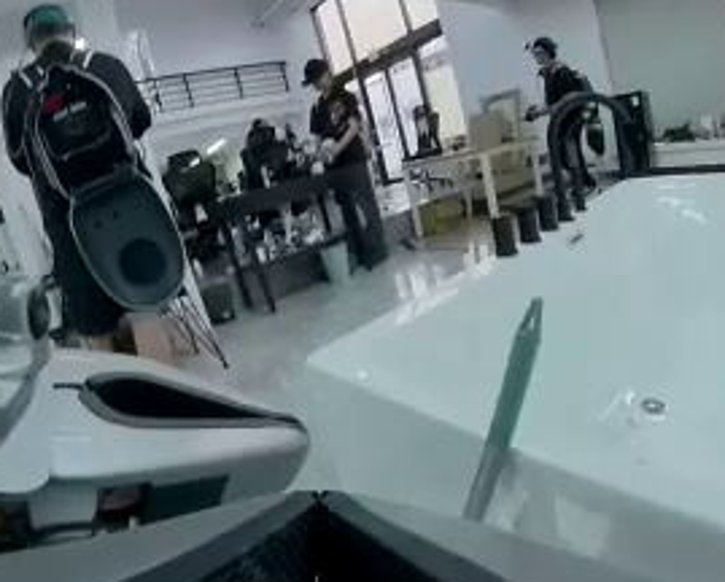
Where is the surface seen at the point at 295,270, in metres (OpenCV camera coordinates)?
(-0.513, -0.157, 3.055)

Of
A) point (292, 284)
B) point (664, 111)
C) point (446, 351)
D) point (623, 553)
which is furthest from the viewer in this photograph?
point (664, 111)

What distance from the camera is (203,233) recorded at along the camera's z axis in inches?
139.15

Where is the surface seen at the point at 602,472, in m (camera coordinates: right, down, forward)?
(0.162, 0.120, 0.238)

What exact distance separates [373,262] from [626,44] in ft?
13.357

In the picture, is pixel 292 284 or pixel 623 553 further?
pixel 292 284

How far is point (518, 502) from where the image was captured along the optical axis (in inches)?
11.74

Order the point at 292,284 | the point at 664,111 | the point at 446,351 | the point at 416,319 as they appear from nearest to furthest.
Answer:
the point at 446,351
the point at 416,319
the point at 292,284
the point at 664,111

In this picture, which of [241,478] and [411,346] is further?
[411,346]

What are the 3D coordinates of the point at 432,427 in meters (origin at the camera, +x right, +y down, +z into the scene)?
(0.065, 0.124, 0.357)

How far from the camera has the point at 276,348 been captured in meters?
2.079

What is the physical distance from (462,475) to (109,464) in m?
0.319

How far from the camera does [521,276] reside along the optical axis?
63.9cm

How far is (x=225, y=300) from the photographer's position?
9.179 ft

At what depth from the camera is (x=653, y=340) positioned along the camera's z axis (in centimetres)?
36.7

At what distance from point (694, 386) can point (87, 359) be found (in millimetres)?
416

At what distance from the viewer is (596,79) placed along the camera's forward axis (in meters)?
4.320

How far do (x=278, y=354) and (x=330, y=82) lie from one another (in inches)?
90.37

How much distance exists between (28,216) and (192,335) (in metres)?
1.560

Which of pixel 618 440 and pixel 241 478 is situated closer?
pixel 241 478

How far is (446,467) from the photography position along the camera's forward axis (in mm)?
358

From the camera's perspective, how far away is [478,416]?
0.335 m

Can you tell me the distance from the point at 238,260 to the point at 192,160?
1.208 m
